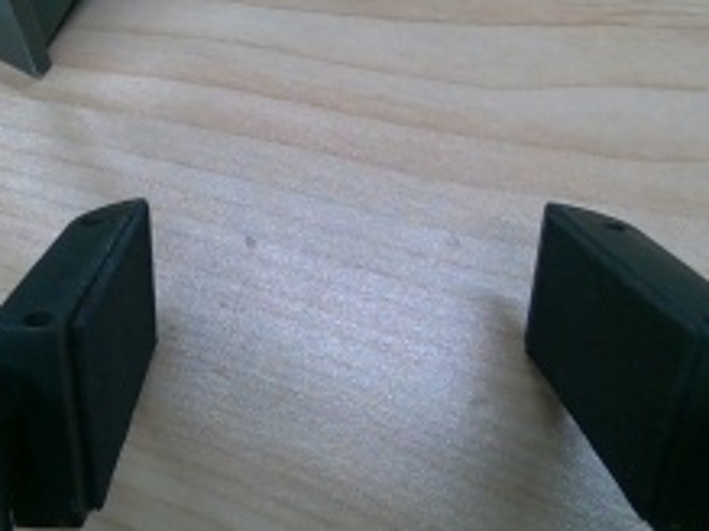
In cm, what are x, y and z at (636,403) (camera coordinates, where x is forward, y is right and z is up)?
(7.7, 2.9, -1.4)

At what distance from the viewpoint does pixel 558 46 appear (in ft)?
0.454

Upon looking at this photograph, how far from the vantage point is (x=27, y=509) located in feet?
0.218

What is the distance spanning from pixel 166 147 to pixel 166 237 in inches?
0.71

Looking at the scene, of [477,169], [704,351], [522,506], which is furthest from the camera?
[477,169]

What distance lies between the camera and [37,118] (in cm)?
11.9

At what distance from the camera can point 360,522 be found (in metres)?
0.096

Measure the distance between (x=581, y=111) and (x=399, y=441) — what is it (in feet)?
0.230

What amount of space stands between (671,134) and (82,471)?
0.114 metres

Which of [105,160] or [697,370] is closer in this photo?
[697,370]

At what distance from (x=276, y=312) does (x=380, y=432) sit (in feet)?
0.077

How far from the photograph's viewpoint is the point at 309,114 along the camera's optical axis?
125 millimetres

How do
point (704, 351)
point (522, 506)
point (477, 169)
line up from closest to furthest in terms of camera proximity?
1. point (704, 351)
2. point (522, 506)
3. point (477, 169)

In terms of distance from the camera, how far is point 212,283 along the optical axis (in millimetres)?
109

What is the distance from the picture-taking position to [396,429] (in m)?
0.102

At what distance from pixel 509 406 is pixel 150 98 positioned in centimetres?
8.0

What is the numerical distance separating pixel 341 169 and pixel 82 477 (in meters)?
0.070

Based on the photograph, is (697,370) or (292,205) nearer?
(697,370)

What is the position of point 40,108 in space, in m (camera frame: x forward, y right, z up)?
(0.120, -0.057, 0.028)

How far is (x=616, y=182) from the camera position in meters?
0.125

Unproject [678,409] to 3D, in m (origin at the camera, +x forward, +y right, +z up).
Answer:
(0.071, 0.031, -0.014)

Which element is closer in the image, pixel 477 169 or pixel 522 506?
pixel 522 506

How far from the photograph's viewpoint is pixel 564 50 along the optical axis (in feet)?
0.452
